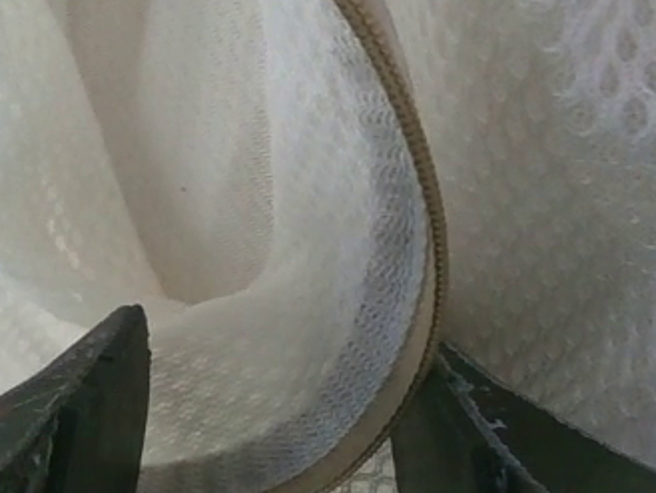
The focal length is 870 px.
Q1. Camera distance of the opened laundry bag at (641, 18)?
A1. 0.108 m.

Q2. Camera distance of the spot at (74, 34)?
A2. 0.178 m.

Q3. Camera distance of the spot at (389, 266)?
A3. 0.130 m.

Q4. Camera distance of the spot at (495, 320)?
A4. 0.128 m.

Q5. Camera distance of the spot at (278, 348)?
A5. 0.146 m.

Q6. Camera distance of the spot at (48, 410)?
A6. 0.095 m.

